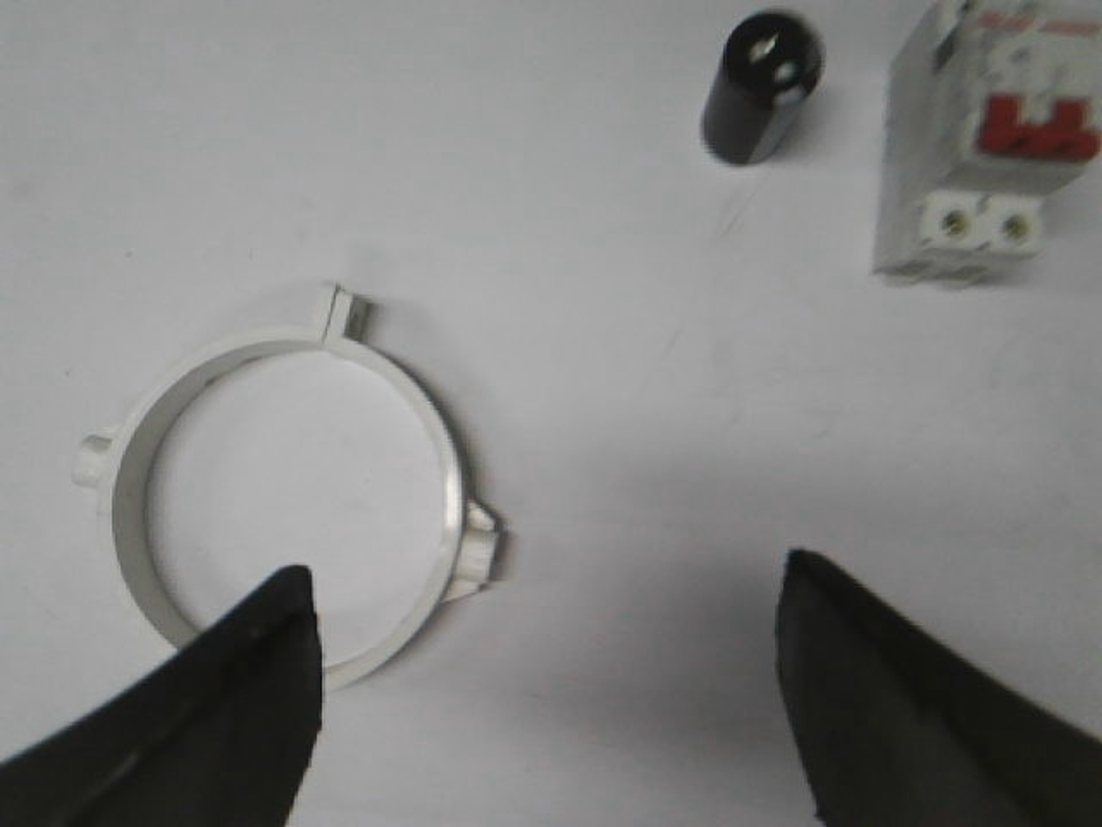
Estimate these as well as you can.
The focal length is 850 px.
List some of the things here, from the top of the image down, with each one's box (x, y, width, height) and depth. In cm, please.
1. white circuit breaker: [875, 0, 227, 281], 23.1 cm
2. black cylinder: [701, 10, 122, 154], 25.6 cm
3. white plastic ring: [74, 286, 425, 403], 28.6 cm

